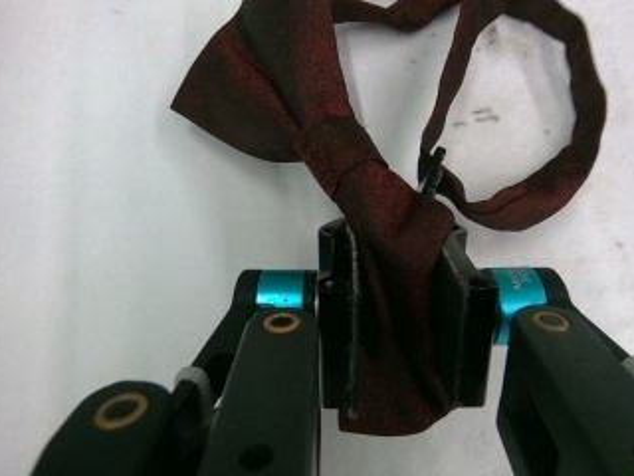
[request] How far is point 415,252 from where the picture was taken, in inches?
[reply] 3.5 in.
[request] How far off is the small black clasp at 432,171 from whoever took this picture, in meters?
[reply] Its depth is about 0.120 m.
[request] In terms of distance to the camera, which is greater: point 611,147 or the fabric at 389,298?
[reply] Point 611,147 is the more distant one.
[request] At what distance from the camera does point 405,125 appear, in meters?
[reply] Around 0.138 m.
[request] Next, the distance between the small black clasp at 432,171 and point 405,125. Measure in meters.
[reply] They're about 0.025 m apart.
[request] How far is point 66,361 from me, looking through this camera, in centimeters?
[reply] About 12.2 cm from the camera.
